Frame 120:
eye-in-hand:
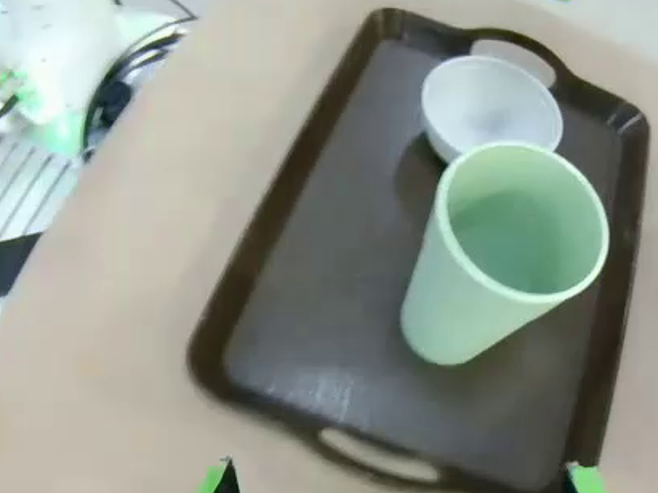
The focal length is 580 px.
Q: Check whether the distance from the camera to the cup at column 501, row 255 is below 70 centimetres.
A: Yes.
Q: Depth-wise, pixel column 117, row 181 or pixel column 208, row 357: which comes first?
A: Pixel column 208, row 357.
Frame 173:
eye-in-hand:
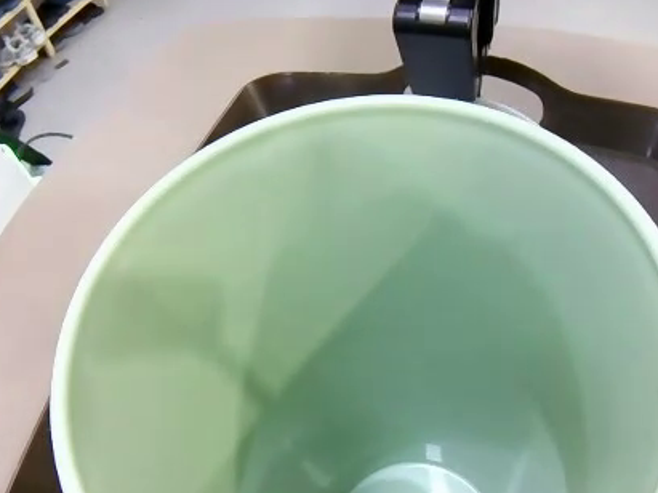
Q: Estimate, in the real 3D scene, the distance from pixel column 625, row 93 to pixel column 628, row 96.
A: About 0.4 centimetres.
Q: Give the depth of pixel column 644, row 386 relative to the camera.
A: About 8.4 centimetres.
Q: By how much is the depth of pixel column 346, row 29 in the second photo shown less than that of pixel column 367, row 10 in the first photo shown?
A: 10.7 centimetres.
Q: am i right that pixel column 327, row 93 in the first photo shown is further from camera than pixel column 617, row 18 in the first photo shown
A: No.
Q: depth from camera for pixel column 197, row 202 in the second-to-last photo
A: About 44.9 centimetres.
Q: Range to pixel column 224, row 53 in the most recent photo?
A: About 46.5 centimetres.
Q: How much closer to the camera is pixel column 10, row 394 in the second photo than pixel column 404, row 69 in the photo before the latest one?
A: 23.8 centimetres.
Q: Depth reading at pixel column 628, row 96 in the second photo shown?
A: About 34.2 centimetres.
